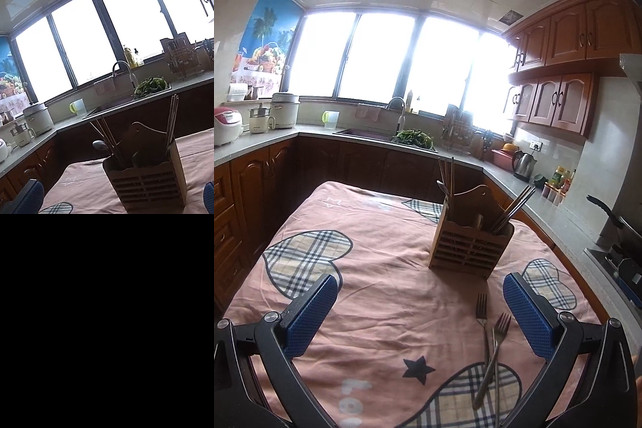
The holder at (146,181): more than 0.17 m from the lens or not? yes
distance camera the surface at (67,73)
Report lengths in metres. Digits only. 2.41
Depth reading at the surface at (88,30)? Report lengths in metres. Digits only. 2.24
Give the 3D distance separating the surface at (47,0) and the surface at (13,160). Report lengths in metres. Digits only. 1.98
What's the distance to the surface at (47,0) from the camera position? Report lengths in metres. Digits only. 2.14
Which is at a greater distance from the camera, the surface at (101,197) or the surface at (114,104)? surface at (114,104)
